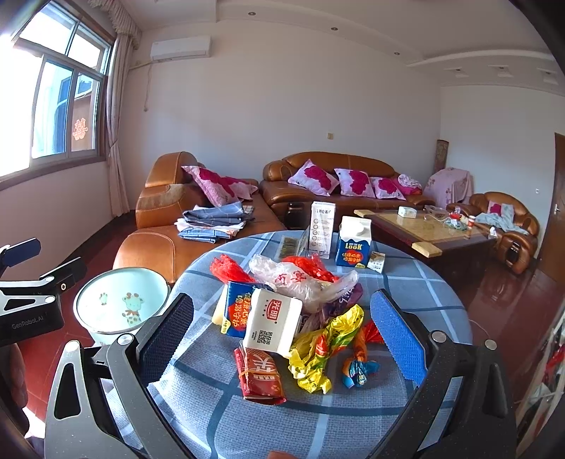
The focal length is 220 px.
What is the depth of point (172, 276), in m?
0.897
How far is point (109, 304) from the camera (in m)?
0.380
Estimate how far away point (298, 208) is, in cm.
204.1
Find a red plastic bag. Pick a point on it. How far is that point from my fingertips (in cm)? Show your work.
Where the fingertips would meet: at (281, 291), depth ≈ 12.9 cm
Red plastic bag: at (224, 268), depth ≈ 26.7 cm
Ahead = object depth − fingertip depth = 26.7 − 12.9 = 13.8 cm
Right of the fingertips ≈ -7.0 cm
Down from the fingertips ≈ 1.0 cm
Straight-line distance = √(ahead² + right² + down²) = √(13.8² + (-7.0)² + 1.0²) = 15.5 cm
